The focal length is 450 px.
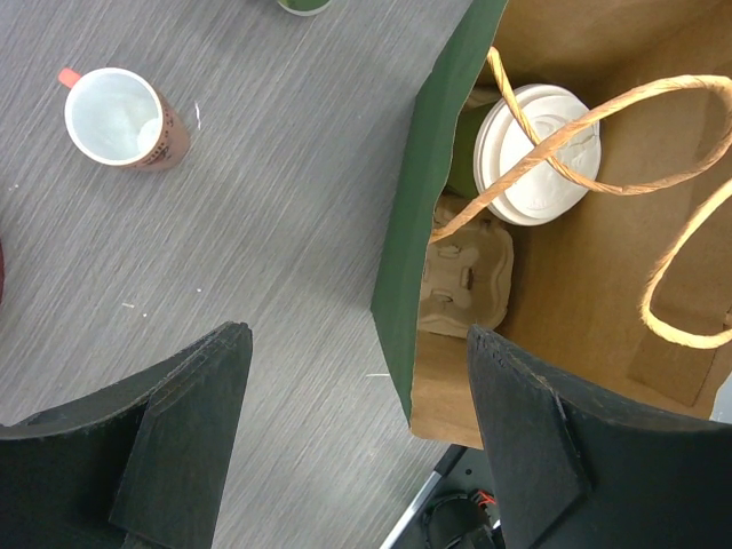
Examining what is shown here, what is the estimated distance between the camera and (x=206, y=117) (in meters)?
0.406

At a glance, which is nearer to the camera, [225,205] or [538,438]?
[538,438]

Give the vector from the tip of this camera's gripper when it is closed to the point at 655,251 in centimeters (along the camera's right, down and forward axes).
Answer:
(14.4, -3.1, 6.7)

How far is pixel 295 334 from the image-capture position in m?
0.427

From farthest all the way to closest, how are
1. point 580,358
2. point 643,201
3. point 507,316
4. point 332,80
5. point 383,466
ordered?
1. point 383,466
2. point 332,80
3. point 507,316
4. point 580,358
5. point 643,201

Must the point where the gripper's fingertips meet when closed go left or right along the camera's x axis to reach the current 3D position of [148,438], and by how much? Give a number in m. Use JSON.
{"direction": "left", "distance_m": 0.035}

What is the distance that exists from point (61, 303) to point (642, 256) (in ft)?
1.523

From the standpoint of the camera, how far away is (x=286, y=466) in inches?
17.23

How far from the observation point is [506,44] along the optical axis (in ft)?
0.906

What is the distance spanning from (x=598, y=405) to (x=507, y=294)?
1.035 ft

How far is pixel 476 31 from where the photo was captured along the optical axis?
0.584 feet

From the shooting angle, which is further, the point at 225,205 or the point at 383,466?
the point at 383,466

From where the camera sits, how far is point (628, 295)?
230 mm

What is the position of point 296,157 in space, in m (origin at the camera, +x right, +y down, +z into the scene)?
(-0.065, -0.110, 0.414)

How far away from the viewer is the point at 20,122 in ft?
1.304

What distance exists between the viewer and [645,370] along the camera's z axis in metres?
0.206

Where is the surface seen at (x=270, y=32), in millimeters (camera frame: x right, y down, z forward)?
(-87, -221, 403)

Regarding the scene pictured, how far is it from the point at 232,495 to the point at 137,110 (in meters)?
0.364

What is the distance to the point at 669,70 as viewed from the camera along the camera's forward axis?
8.94 inches

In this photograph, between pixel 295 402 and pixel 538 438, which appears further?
pixel 295 402

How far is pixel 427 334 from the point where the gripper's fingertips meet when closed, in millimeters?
235

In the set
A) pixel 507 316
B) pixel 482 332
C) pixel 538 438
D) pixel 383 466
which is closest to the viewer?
pixel 538 438

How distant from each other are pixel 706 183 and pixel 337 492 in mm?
398

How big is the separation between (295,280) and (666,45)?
0.319m

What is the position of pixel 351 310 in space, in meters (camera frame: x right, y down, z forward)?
(-0.015, 0.032, 0.428)

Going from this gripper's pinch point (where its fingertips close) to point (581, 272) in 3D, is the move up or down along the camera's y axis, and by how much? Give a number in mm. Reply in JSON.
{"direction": "up", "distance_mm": 21}

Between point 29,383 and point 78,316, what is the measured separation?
3.16 inches
